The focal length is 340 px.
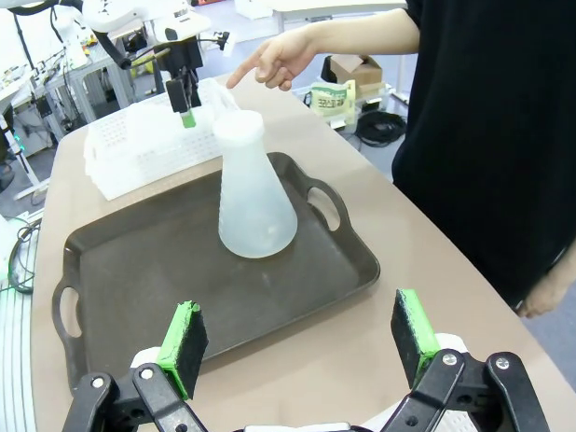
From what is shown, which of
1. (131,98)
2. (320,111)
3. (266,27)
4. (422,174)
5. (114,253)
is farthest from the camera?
(266,27)

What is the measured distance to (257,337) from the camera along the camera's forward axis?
0.333 metres

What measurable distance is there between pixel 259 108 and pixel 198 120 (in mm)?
145

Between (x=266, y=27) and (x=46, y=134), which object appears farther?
(x=266, y=27)

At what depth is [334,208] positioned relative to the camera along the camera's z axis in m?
0.474

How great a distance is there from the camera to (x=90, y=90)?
2.316 metres

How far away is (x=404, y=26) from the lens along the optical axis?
1.541ft

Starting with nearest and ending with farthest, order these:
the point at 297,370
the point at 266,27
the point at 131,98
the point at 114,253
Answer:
the point at 297,370 → the point at 114,253 → the point at 131,98 → the point at 266,27

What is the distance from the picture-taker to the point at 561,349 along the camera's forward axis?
1002mm

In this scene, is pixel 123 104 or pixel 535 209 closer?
pixel 535 209

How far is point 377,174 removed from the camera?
0.527 meters

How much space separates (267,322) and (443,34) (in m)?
0.425

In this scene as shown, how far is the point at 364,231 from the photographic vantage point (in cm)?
44.7

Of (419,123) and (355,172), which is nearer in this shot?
(419,123)

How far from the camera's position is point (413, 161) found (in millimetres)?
518

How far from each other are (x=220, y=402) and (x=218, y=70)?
11.659ft

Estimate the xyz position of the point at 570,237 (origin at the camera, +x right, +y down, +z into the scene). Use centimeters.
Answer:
(38.0, 2.5, 34.1)

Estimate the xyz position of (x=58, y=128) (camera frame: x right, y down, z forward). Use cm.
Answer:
(-164.2, -63.9, 198.0)

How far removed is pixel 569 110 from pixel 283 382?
0.423 metres

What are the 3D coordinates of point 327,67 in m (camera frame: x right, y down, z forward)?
(0.287, -1.092, 2.325)

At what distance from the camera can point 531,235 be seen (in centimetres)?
37.0

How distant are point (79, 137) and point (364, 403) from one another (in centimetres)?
85.1

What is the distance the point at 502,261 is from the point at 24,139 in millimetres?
3505
